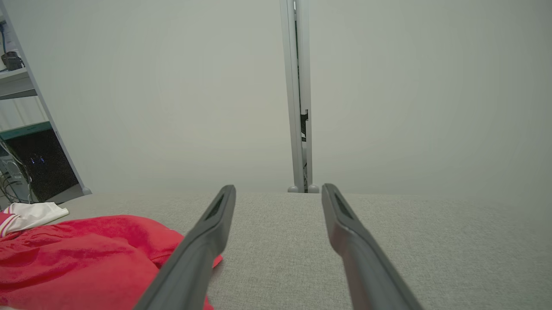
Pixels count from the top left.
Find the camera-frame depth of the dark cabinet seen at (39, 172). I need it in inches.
52.1 inches
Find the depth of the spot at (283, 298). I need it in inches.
8.9 inches
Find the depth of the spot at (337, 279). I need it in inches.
9.5 inches
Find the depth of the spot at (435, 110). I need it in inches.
23.1 inches
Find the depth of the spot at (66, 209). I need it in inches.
18.5 inches
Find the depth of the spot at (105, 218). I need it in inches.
12.3 inches
